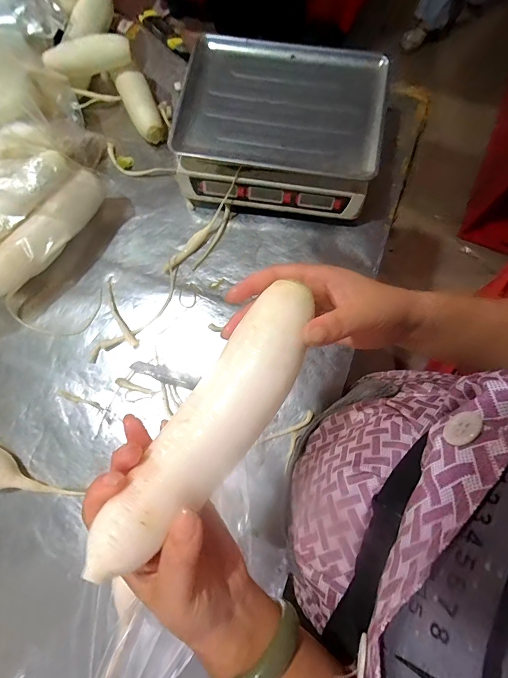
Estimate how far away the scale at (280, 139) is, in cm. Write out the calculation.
Edges: (172, 117), (383, 140)
Actual span ≈ 37.8 cm
Span in the image = √((383 - 172)² + (140 - 117)²) = 212 px
Focal length ≈ 350 px
Depth = focal length × actual span / span in the image = 350 × 37.8 / 212 = 62.4 cm
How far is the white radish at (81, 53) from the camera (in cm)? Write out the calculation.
Edges: (44, 65), (129, 42)
Actual span ≈ 16.0 cm
Span in the image = √((129 - 44)² + (65 - 42)²) = 88 px
Depth = focal length × actual span / span in the image = 350 × 16.0 / 88 = 63.6 cm
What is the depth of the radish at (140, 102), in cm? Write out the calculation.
Edges: (125, 68), (159, 144)
Actual span ≈ 16.3 cm
Span in the image = √((159 - 125)² + (144 - 68)²) = 83 px
Depth = focal length × actual span / span in the image = 350 × 16.3 / 83 = 68.7 cm
